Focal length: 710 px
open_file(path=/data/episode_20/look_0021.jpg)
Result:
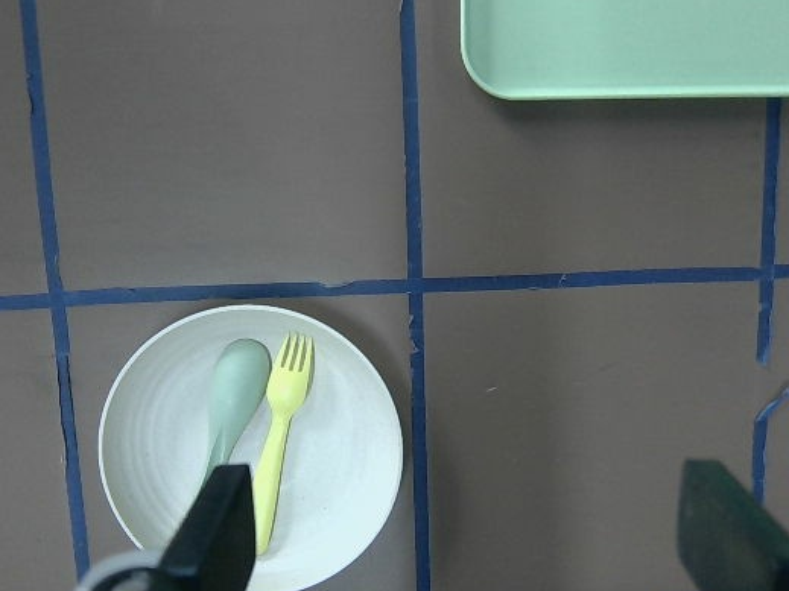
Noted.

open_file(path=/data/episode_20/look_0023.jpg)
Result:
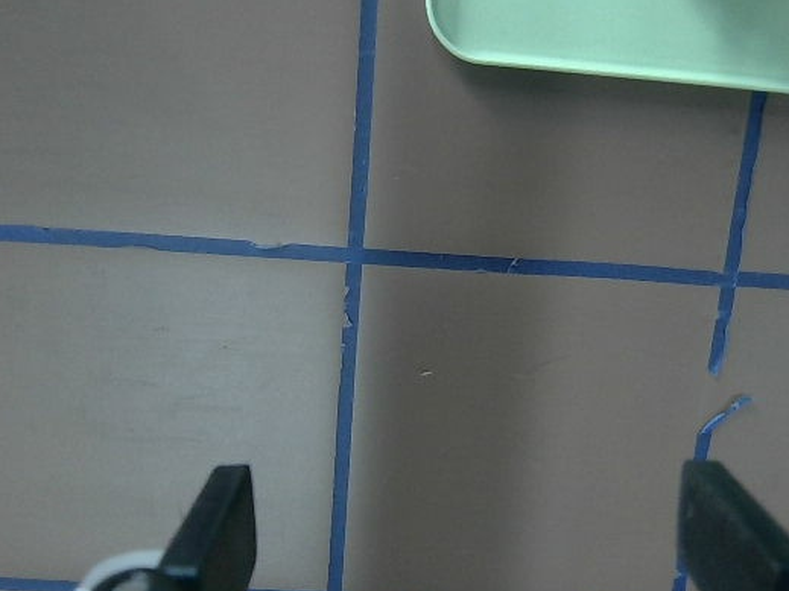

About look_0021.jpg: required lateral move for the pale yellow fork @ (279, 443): left
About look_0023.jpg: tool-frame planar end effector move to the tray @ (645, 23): right by 0.117 metres / up by 0.150 metres
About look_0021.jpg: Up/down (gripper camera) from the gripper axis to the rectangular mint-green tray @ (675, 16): up
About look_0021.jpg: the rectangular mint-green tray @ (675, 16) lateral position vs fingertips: right by 0.147 metres
